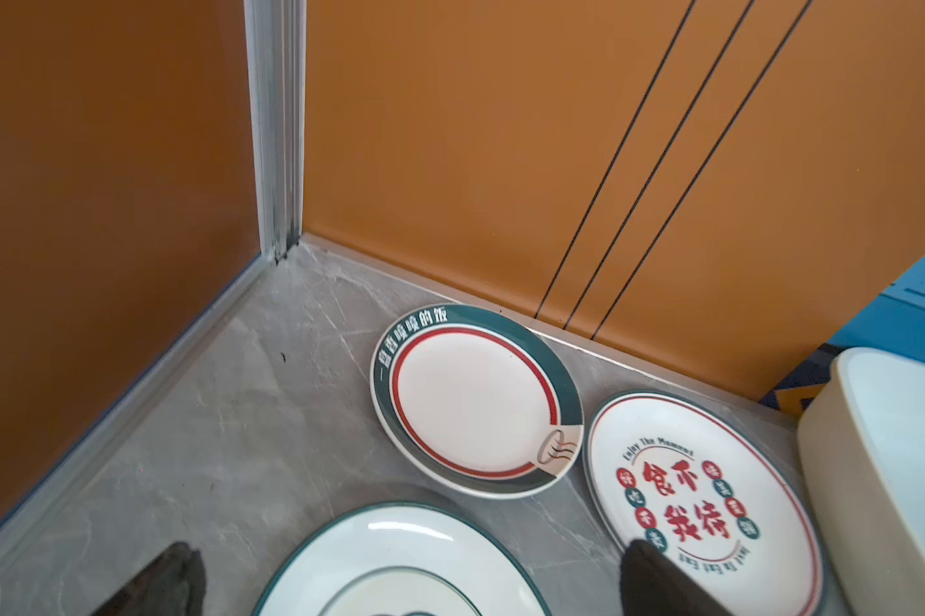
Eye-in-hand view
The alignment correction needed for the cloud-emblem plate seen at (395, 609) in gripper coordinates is 8mm left and 209mm down.
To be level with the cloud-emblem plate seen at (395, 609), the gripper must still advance 120mm.
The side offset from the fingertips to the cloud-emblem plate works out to 8mm left.
